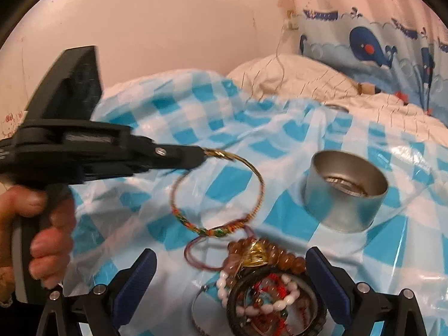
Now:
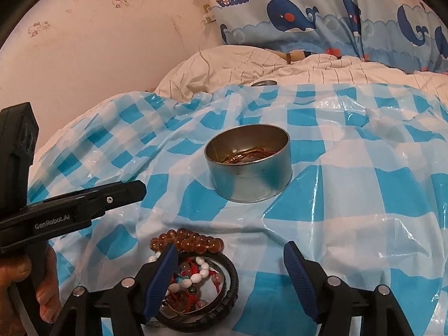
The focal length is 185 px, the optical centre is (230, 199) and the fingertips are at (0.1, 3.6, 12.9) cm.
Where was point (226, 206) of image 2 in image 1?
[319, 229]
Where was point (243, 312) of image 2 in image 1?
out of view
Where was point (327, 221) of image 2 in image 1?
[404, 269]
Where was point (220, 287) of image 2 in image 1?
[309, 314]
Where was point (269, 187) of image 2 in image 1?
[360, 222]
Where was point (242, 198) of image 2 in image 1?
[333, 225]
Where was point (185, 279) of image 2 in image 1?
[278, 299]
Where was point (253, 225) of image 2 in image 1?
[351, 257]
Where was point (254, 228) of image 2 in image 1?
[350, 261]
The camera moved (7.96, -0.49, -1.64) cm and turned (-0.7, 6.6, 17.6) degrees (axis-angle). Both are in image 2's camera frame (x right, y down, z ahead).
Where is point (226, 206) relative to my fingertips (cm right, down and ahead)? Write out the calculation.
Same point in image 1: (319, 229)
Lens distortion: too large to triangulate
Depth ≈ 20.0 cm
Right of the camera = (x − centre x) × depth ÷ focal length = (226 − 230) × 20.0 ÷ 185 = -0.4 cm
Down from the camera = (y − centre y) × depth ÷ focal length = (206 − 199) × 20.0 ÷ 185 = 0.8 cm
Offset = (right, down, depth) − fingertips = (-0.4, 0.8, 20.0) − (0.1, 3.6, 12.9) = (-0.5, -2.8, 7.1) cm
Between the fingers? no
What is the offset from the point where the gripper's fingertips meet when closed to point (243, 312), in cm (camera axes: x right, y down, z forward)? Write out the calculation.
Same point in image 1: out of view, so can't triangulate
Depth ≈ 11.4 cm
Right of the camera ≈ 0.9 cm
Down from the camera ≈ 8.1 cm
Offset = (right, down, depth) − fingertips = (0.9, 8.1, 11.4) − (0.1, 3.6, 12.9) = (0.8, 4.5, -1.5) cm
Between the fingers? no
